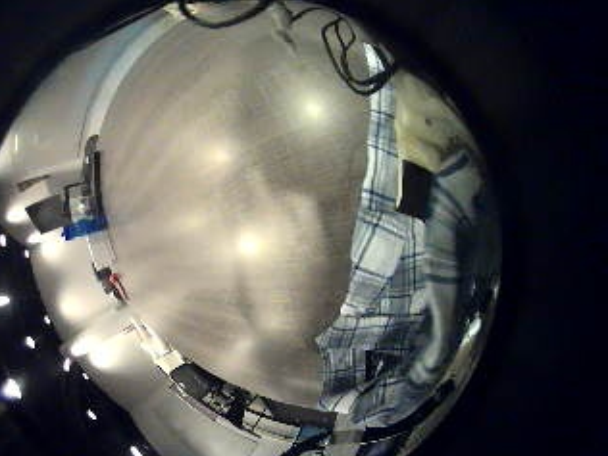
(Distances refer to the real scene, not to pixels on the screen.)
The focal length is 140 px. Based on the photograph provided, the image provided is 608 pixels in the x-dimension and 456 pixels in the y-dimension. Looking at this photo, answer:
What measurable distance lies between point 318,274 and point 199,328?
25.7 centimetres

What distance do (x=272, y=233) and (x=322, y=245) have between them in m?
0.043

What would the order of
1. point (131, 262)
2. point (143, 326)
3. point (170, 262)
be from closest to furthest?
point (170, 262) → point (131, 262) → point (143, 326)

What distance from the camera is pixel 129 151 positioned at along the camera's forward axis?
134 mm

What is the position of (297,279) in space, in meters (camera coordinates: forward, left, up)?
(0.130, 0.004, -0.047)

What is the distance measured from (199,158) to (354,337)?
0.246 metres

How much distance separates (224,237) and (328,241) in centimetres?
10.2

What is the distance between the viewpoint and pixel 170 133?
11.9 centimetres

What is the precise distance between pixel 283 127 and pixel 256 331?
227mm

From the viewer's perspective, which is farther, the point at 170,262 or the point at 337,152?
the point at 170,262

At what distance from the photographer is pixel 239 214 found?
0.417 feet

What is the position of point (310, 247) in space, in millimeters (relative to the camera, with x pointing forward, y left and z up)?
(123, -6, -16)

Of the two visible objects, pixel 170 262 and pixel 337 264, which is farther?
pixel 170 262

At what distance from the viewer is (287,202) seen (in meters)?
0.119

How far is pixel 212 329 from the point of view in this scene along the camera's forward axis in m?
0.171

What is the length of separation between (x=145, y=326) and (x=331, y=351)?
3.354m

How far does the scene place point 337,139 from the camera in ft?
0.345

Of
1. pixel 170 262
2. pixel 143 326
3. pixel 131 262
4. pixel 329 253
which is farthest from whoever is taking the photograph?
pixel 143 326

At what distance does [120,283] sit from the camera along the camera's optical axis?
303mm

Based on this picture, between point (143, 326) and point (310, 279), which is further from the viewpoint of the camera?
point (143, 326)

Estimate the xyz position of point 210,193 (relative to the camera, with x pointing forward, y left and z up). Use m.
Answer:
(0.127, 0.092, 0.040)

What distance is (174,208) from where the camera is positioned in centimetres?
13.9

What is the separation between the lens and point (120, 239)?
0.658 feet
